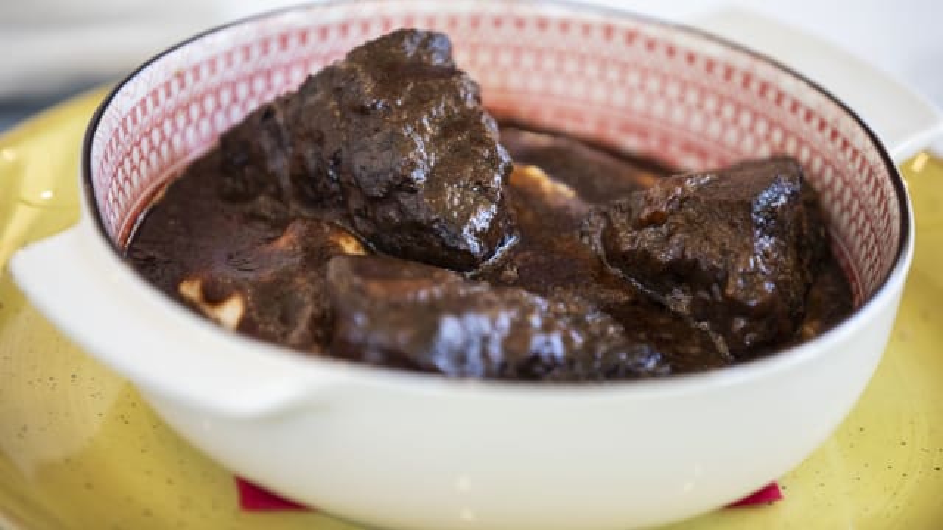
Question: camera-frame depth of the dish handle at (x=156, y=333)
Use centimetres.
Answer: Roughly 31.4 cm.

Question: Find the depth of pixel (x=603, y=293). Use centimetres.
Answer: Approximately 39.1 cm.

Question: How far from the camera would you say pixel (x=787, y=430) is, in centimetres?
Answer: It's about 32.7 cm away.

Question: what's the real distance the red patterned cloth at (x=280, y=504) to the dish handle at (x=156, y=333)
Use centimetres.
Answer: About 5.3 cm.

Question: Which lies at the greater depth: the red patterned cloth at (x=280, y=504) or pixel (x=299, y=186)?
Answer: Pixel (x=299, y=186), by depth.

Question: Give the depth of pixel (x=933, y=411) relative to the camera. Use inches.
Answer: 15.3 in from the camera.

